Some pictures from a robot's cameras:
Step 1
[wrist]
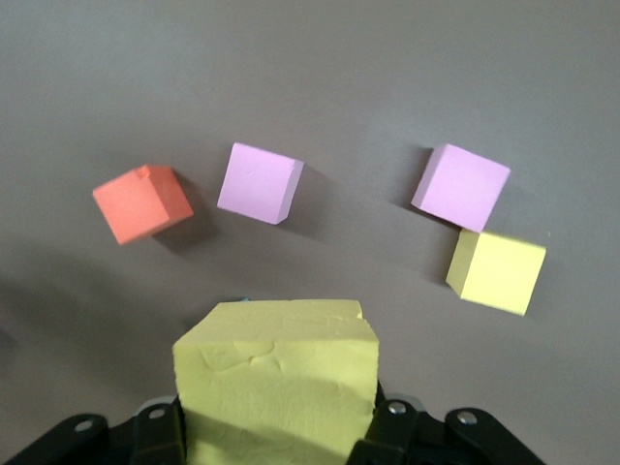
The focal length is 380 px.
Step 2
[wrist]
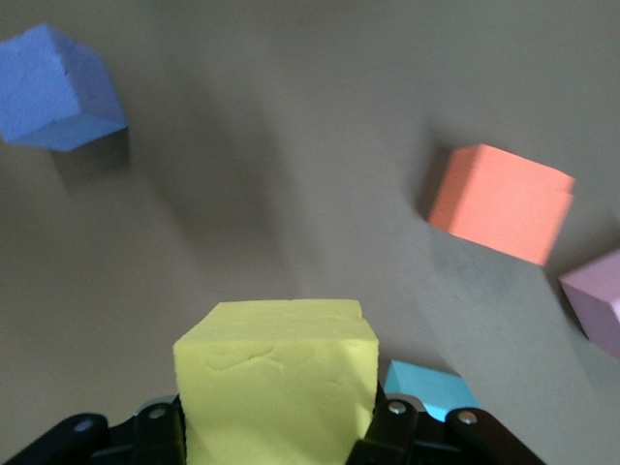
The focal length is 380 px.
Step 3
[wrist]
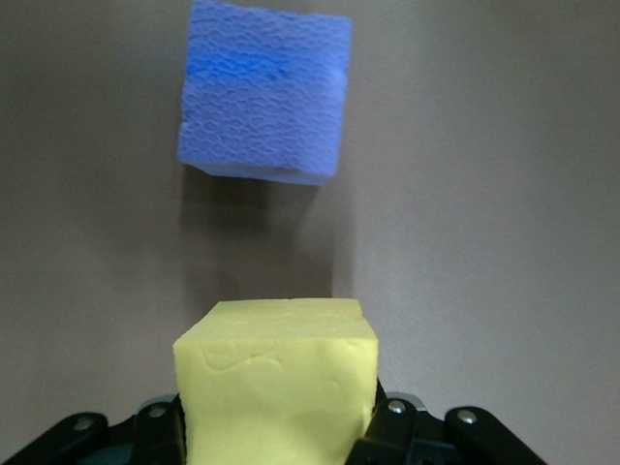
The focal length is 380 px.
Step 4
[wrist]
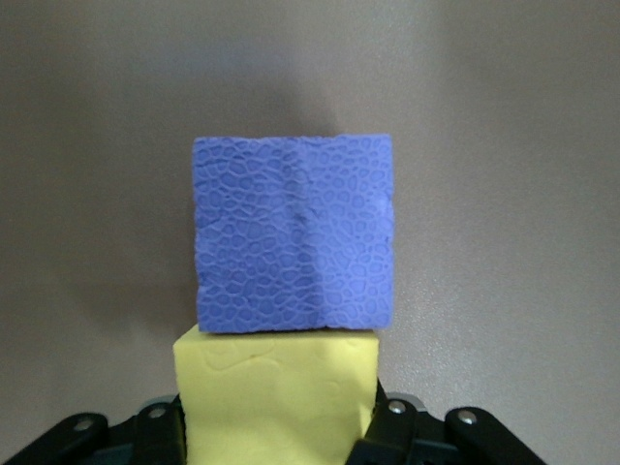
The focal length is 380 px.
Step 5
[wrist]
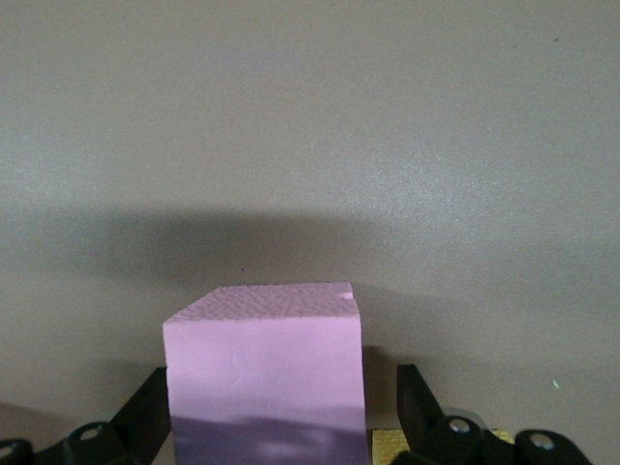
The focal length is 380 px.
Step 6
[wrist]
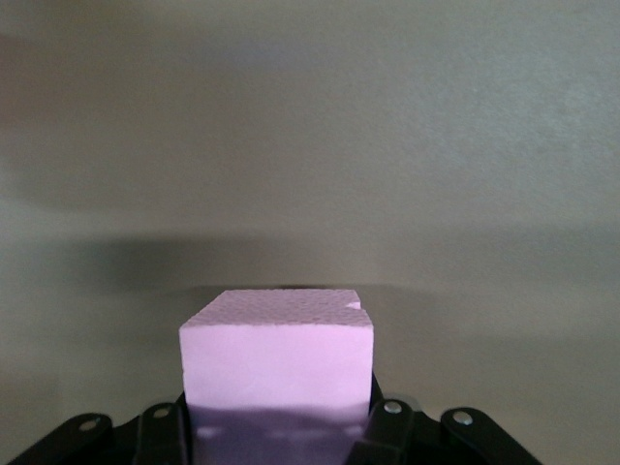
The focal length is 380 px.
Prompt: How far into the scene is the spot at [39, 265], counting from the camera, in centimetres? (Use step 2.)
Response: around 32.5 cm

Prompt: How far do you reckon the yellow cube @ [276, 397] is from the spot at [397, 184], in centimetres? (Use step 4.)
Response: around 10.4 cm

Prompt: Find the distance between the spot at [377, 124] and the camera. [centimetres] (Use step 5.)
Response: around 16.3 cm

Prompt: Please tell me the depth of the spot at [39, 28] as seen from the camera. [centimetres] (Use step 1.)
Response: around 40.9 cm

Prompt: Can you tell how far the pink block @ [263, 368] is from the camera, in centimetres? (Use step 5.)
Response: around 10.6 cm

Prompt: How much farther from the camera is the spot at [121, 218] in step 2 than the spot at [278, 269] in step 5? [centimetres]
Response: 14.7 cm

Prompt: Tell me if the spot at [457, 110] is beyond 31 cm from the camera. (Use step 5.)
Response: no

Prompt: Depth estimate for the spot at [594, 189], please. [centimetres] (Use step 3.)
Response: around 20.4 cm

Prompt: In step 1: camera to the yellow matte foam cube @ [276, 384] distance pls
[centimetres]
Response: around 11.2 cm

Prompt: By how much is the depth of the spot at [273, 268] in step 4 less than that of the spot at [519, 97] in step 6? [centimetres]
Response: 7.7 cm

